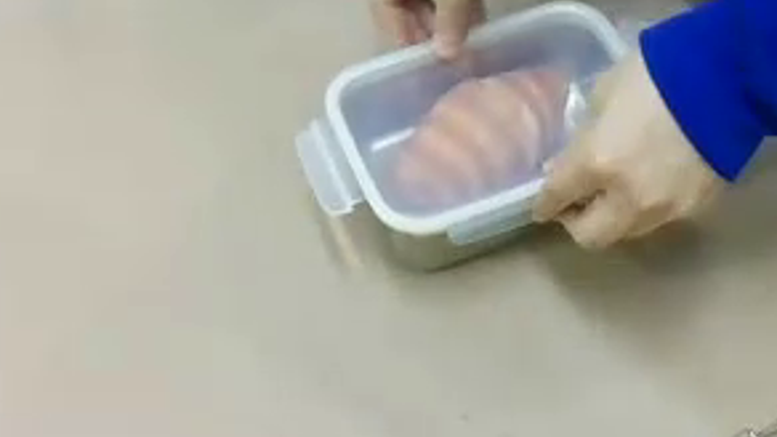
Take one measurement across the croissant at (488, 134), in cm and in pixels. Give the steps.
True span ≈ 11.4 cm
Endpoints: (394, 166), (563, 109)
Apparent span = √((563 − 394)² + (166 − 109)²) = 178 px
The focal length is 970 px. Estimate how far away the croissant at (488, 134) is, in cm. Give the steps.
Depth = focal length × true span ÷ apparent span = 970 × 11.4 ÷ 178 = 62.1 cm
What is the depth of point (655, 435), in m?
0.510
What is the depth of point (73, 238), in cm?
58.7
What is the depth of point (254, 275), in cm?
57.2
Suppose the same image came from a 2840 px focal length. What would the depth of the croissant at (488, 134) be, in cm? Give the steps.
Depth = focal length × true span ÷ apparent span = 2840 × 11.4 ÷ 178 = 181.9 cm
